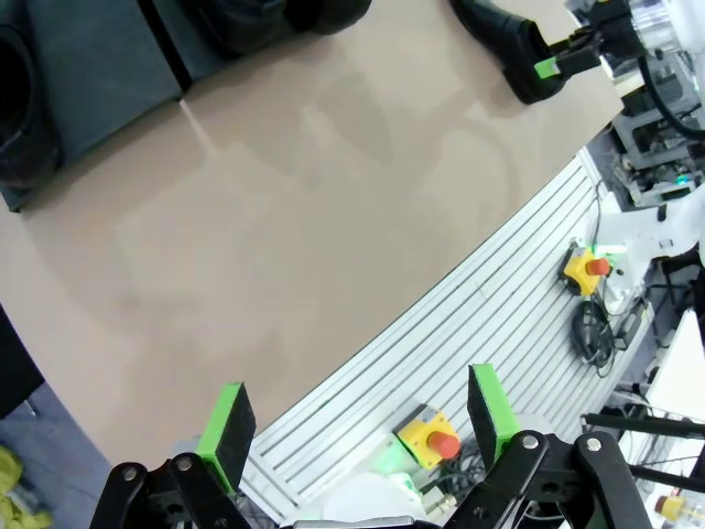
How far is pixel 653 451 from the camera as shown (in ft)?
2.86

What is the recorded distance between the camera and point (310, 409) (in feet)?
1.91

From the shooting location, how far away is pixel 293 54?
1.504 feet

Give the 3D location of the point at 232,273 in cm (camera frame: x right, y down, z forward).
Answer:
(-13.5, 0.2, 41.9)

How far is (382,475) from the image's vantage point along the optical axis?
591 millimetres

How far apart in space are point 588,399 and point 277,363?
784mm

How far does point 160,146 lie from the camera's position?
393 millimetres

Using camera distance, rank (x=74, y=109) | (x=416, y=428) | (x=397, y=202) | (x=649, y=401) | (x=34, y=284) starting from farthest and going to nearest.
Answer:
(x=649, y=401) → (x=416, y=428) → (x=397, y=202) → (x=34, y=284) → (x=74, y=109)

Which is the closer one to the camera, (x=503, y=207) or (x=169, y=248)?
(x=169, y=248)

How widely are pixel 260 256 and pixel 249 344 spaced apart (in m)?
0.10

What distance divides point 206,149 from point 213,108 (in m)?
0.05

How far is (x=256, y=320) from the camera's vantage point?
42.5 cm

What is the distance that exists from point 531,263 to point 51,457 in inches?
61.75

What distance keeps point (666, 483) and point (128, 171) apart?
109.3cm

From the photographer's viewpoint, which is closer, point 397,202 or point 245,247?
point 245,247

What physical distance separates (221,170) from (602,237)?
0.83 metres

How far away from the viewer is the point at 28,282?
32.6 centimetres

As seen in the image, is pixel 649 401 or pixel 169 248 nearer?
pixel 169 248

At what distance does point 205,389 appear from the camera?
397 millimetres

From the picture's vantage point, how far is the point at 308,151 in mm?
460

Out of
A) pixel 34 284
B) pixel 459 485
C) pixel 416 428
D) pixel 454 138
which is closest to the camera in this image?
pixel 34 284

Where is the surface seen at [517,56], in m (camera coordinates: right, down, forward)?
(0.258, -0.348, 0.547)

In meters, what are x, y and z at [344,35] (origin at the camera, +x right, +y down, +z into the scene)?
(-0.019, -0.327, 0.488)
